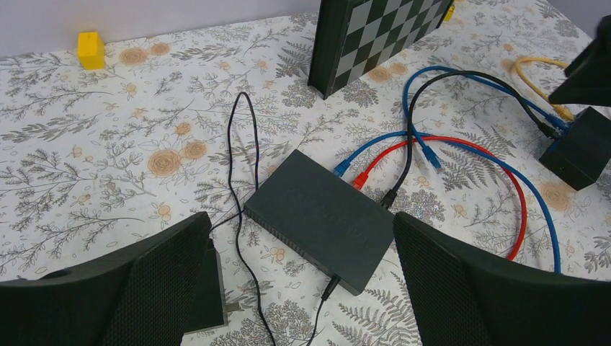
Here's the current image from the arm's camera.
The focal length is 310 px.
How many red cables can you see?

Just one.

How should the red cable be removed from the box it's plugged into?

Grip the plug, not the cable, and pull it straight out.

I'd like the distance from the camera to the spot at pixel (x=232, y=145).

about 414 millimetres

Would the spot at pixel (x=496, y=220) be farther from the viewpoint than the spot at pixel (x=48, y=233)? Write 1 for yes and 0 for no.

1

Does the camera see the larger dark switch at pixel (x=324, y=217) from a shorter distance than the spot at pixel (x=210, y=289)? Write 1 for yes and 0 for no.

0

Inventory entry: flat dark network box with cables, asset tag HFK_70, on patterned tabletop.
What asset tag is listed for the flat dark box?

HFK_70

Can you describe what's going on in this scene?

A flat dark box sits on a pale surface with a leafy, floral pattern, with blue, red and black cables running to it. Around it are other dark objects, a small yellow block and an upright item with a checkered face. Dark gripper parts show at the edges of the view.

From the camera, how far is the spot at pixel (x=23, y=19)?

about 410 millimetres

